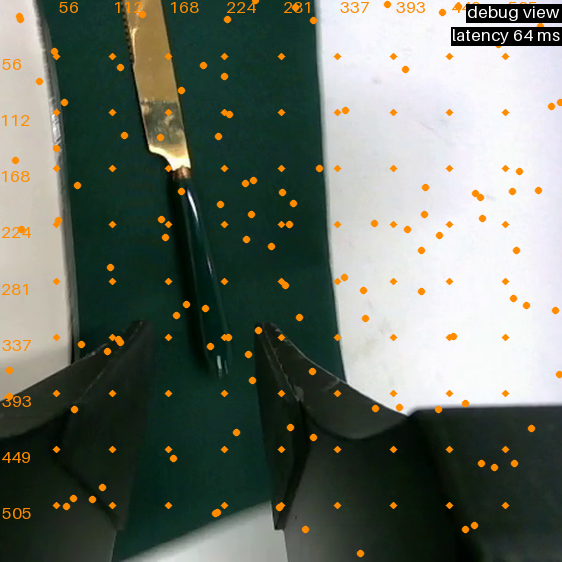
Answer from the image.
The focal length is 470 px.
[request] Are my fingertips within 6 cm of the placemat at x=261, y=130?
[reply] No.
